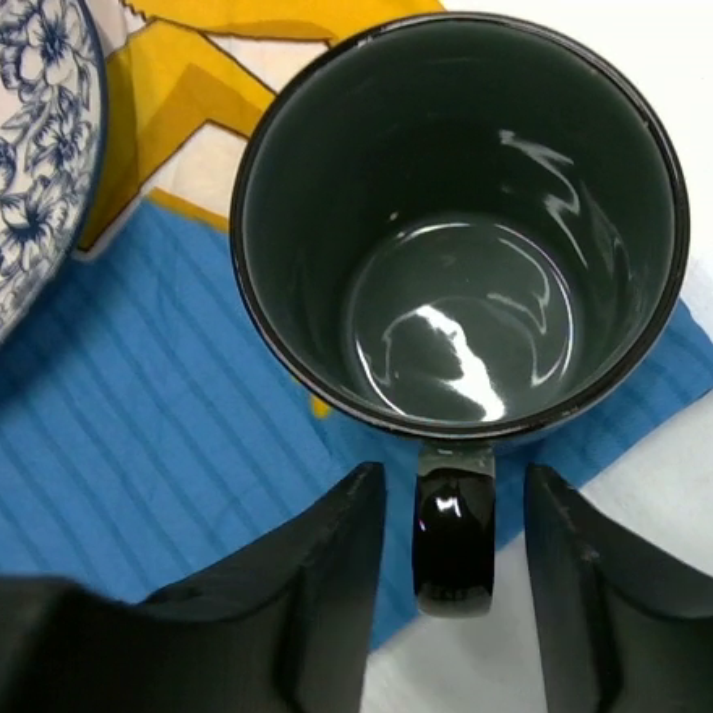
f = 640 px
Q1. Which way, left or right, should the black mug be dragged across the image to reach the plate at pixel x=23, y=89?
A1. left

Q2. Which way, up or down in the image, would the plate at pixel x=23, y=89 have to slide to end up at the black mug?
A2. down

